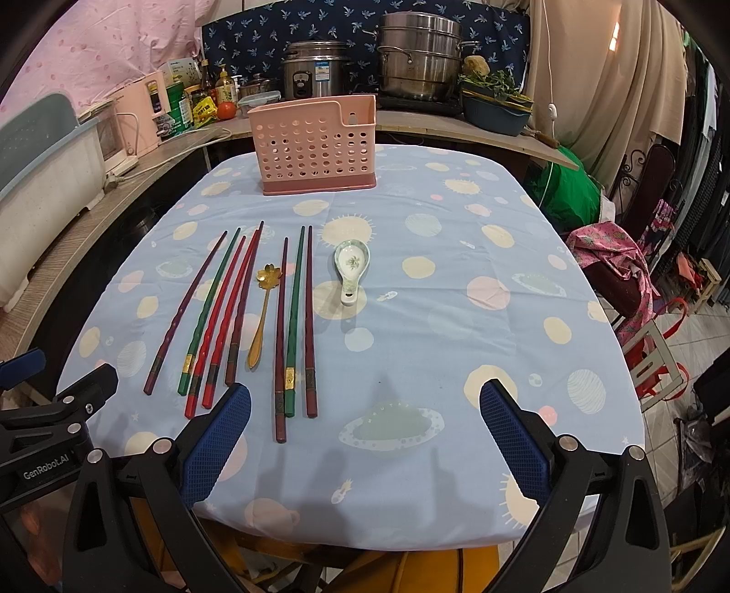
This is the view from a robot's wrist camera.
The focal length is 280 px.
the spot at column 356, row 217 observed depth:
0.360 meters.
larger camera distance the spot at column 585, row 255 or the spot at column 496, row 300:
The spot at column 585, row 255.
the spot at column 281, row 126 vs the spot at column 514, row 500 nearer camera:
The spot at column 514, row 500.
the spot at column 356, row 217 to the spot at column 496, row 300 dist:
0.205 meters.
distance to the spot at column 174, row 319 minus distance to the spot at column 259, row 463:
0.080 meters.
dist the spot at column 174, row 319 to the spot at column 281, row 126:
0.295 meters.
the spot at column 514, row 500–the spot at column 585, row 255 distance:
0.983 meters.
